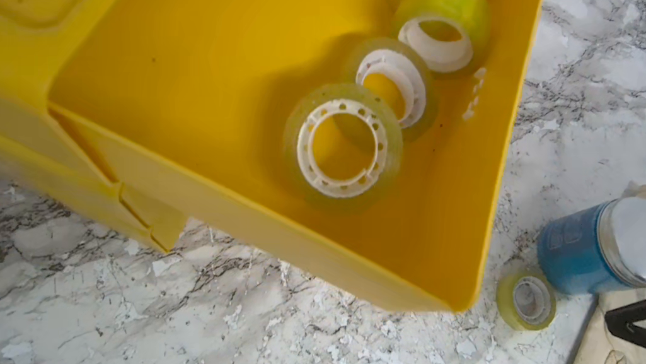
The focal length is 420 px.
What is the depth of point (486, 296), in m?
0.354
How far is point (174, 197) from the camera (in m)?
0.143
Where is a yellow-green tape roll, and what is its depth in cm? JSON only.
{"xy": [438, 0], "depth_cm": 18.6}
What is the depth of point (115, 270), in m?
0.285
